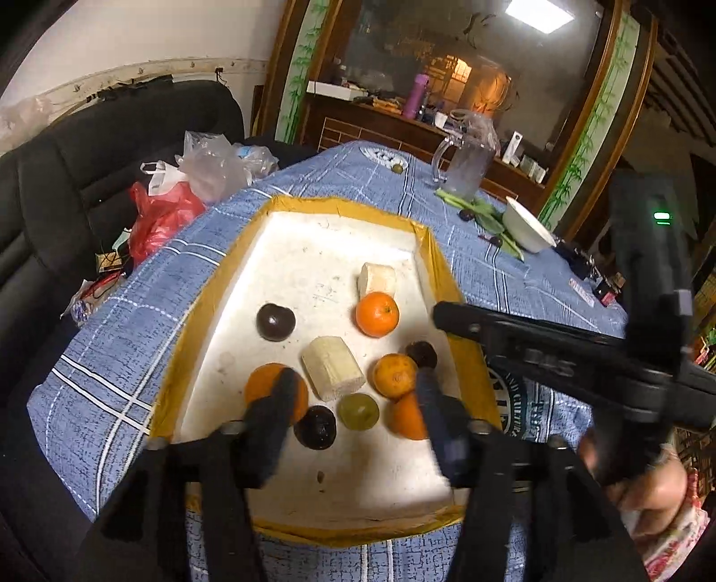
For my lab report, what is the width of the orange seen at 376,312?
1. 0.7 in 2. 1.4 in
2
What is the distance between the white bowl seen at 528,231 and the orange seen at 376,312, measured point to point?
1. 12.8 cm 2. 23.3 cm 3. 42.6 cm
3
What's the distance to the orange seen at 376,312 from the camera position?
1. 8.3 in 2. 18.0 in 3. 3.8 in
1
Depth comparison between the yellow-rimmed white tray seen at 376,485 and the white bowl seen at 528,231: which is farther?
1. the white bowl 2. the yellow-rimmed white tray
1
